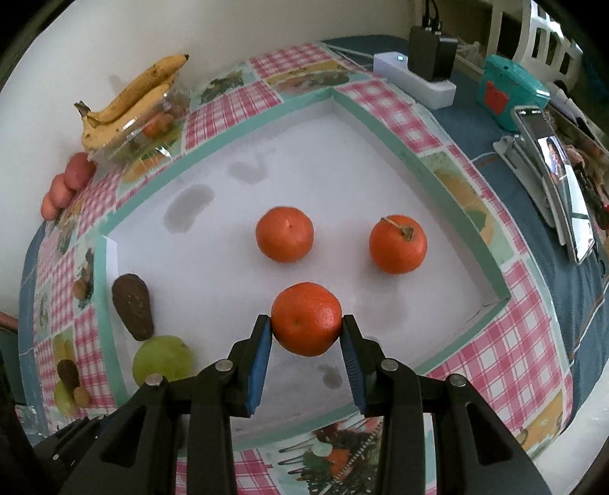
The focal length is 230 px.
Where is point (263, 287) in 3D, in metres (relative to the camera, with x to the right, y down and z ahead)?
(-0.027, 0.018, 0.159)

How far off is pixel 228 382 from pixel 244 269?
104 mm

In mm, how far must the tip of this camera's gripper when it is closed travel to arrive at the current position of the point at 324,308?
26

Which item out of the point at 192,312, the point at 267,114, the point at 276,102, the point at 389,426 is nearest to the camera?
the point at 389,426

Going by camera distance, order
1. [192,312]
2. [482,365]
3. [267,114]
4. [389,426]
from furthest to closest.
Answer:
[267,114]
[192,312]
[482,365]
[389,426]

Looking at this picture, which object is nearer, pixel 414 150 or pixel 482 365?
pixel 482 365

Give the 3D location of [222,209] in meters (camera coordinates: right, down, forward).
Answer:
(-0.069, -0.044, 0.188)

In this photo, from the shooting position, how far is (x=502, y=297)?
0.354 ft

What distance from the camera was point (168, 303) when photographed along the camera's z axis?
17.0 cm

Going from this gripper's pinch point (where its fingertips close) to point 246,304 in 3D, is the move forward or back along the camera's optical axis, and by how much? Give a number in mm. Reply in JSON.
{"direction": "forward", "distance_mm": 28}

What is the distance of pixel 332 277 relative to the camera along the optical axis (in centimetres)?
15.3

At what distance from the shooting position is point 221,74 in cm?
31.0

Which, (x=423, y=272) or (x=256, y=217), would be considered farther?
(x=256, y=217)

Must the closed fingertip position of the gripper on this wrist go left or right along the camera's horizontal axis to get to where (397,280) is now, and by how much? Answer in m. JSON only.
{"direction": "right", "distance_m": 0.060}

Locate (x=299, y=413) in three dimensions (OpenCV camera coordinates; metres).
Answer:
(-0.002, 0.099, 0.129)

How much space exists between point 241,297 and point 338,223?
0.09 meters

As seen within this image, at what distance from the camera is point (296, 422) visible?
0.418 feet

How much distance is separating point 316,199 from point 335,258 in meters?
0.05

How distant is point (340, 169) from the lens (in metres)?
0.18

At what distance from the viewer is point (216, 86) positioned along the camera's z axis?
29.6cm

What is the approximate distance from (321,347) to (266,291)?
6.3 cm

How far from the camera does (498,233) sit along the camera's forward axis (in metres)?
0.14

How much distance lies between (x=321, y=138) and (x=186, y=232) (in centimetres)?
15.0

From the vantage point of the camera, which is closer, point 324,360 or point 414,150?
point 324,360

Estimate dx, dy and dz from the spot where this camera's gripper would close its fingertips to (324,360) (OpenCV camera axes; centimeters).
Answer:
(1.2, 2.5, 0.8)

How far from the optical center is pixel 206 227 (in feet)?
0.61

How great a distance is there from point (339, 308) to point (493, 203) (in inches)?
6.70
